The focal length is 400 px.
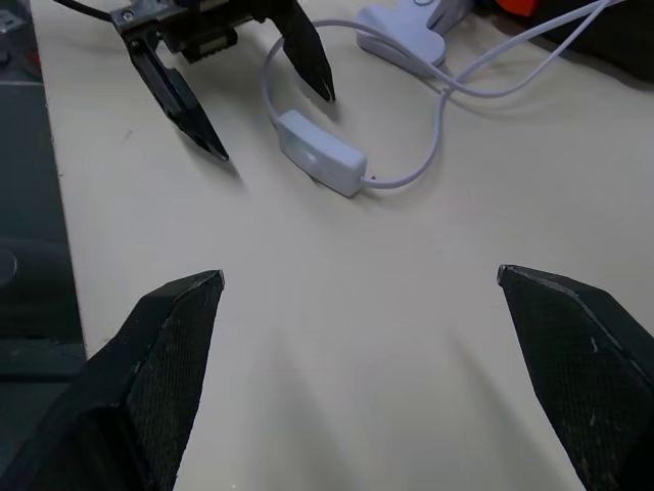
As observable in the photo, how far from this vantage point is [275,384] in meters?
0.176

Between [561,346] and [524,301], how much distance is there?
1.7 cm

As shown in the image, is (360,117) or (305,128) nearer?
(305,128)

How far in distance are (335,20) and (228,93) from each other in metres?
0.106

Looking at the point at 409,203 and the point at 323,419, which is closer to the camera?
the point at 323,419

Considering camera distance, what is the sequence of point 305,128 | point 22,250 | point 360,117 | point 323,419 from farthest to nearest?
point 22,250
point 360,117
point 305,128
point 323,419

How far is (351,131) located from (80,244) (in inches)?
6.68

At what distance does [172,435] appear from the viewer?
0.069 m

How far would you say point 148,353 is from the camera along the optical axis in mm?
62

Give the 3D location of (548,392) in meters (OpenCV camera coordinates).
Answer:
(0.045, 0.029, 0.080)

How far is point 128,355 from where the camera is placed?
2.44 inches

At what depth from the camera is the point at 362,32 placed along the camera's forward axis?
28.9cm

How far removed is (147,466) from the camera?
0.198 feet

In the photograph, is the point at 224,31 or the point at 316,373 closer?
the point at 316,373

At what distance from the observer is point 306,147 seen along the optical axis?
0.726 ft

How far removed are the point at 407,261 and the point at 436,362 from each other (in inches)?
2.10

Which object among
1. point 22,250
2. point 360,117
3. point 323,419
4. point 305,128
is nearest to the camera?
point 323,419

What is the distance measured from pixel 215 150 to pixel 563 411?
0.202 meters

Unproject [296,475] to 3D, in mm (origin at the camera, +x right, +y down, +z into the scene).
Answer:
(-10, 90, 158)

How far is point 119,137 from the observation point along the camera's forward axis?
0.249 meters

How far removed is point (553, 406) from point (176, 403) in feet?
0.235

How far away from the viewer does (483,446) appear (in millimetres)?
163

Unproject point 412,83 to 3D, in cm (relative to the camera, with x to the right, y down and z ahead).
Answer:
(6.3, -11.4, 28.1)
